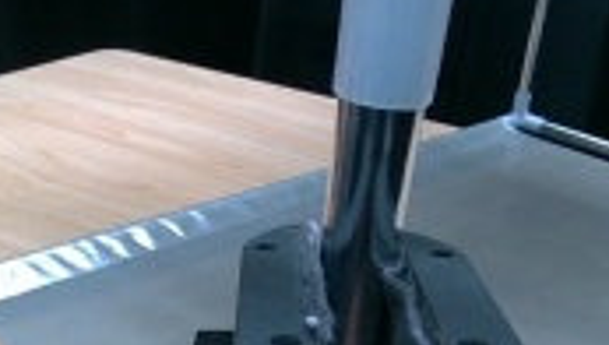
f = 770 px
> How far does the camera sit from pixel 82,86 in cm? Digits only.
64.5
> How far does the camera sit from pixel 167,286 in cm? Digits only.
35.9
> How far does the camera sit from pixel 114,153 in cm? Digits only.
51.3
> How far does the camera sit from pixel 455,322 in cm? Digits only.
7.8
> How far does the camera sit from pixel 103,124 in cm? Digits only.
56.4
> How far does the camera sit from pixel 385,89 in cm? Digits only.
8.6
> For this image, determine the depth of pixel 392,68. Give it in cm. Digits only.
8.5
